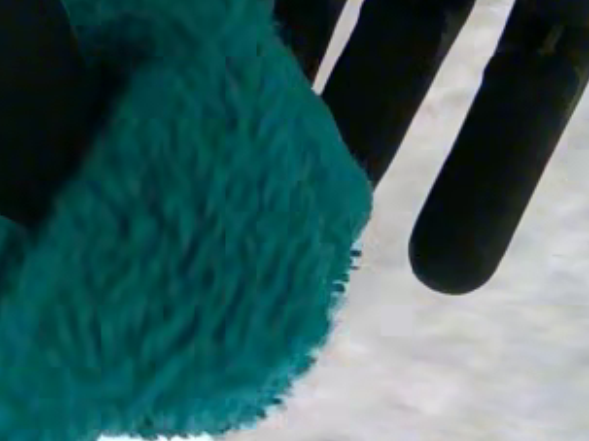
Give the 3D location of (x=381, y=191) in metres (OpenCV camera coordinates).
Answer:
(0.070, -0.023, 0.636)

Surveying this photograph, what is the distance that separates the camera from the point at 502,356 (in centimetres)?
59.6

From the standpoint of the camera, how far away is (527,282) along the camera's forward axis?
1.954 ft

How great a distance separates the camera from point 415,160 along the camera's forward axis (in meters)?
0.631

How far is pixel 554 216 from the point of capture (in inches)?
23.41

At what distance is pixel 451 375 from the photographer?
1.989 ft

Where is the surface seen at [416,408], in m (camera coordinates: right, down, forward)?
(0.096, 0.150, 0.611)

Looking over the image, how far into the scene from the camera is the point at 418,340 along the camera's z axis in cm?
61.6

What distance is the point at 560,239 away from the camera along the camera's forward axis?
59.1cm

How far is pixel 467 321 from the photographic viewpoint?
1.990 feet

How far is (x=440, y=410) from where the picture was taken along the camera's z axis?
0.606 m

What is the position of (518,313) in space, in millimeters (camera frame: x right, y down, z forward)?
(168, 71, 595)

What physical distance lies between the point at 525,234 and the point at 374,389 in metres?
0.169
